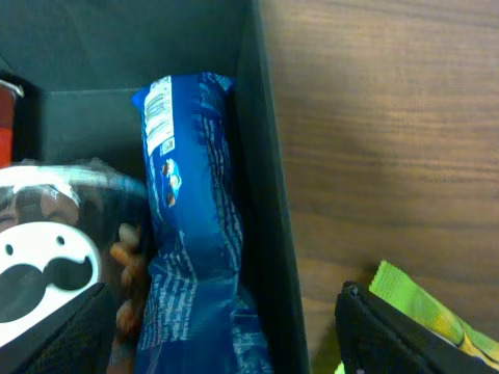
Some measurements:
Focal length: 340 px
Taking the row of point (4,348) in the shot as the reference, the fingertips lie above it.
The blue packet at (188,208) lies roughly 40 mm from the fingertips.
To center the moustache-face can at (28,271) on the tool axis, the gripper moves 60 mm left and 3 mm up.
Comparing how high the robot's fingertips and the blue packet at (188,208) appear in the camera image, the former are lower.
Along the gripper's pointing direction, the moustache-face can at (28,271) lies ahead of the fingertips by 12 mm.
